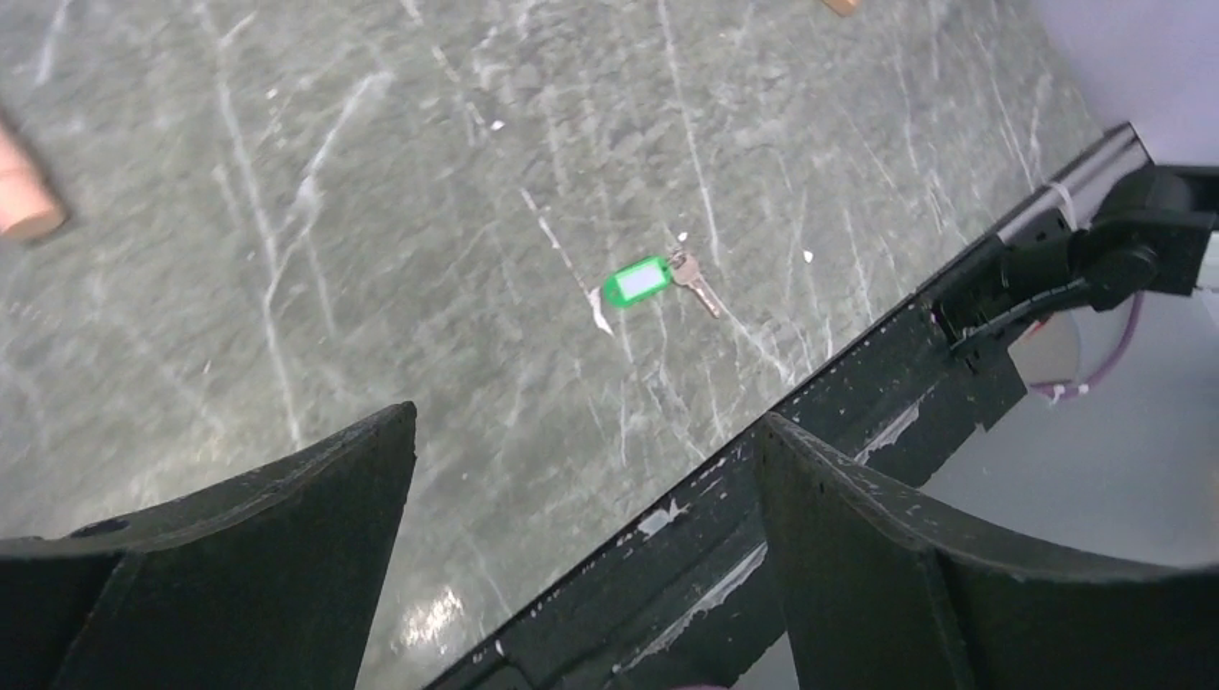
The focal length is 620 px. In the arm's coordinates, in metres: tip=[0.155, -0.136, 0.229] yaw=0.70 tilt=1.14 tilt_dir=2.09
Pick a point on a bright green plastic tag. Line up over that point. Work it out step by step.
Bright green plastic tag: pixel (641, 279)
Going straight down, the gripper lands at: (452, 455)
Error right in the picture ~ 0.113 m
Error up in the picture ~ 0.118 m
Picture right, in the arm's axes = (cos(yaw), sin(yaw)) = (cos(0.70), sin(0.70)) = (0.765, 0.644)
Picture up, in the arm's axes = (-sin(yaw), cos(yaw)) = (-0.644, 0.765)
Move = error right * picture right + error up * picture up = 0.113 * (0.765, 0.644) + 0.118 * (-0.644, 0.765) = (0.010, 0.163) m
Target = tip + move = (0.155, -0.136) + (0.010, 0.163) = (0.165, 0.027) m
Length of the move = sqrt(0.010**2 + 0.163**2) = 0.163 m
Lined up already (within 0.02 m)? 0.163 >= 0.02, so no
